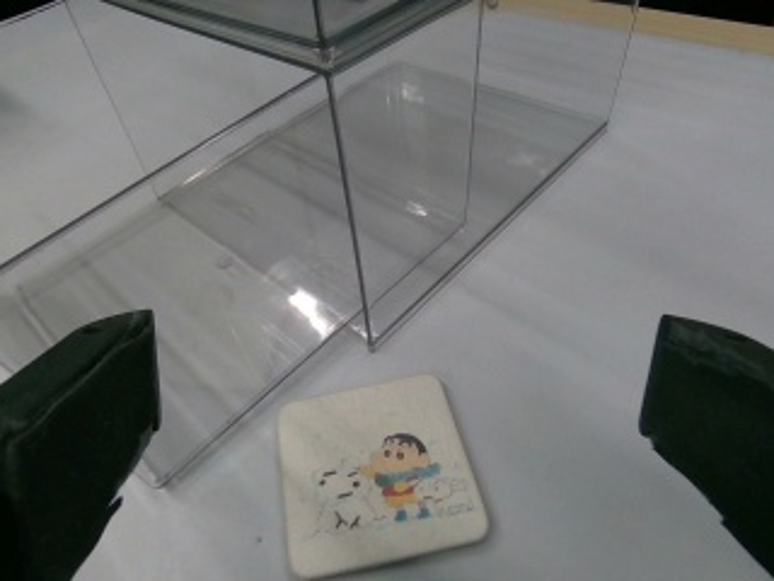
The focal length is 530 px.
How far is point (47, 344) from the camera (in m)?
0.224
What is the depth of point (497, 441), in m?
0.170
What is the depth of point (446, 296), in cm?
21.3
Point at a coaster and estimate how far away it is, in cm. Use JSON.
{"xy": [378, 487], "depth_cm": 15.9}
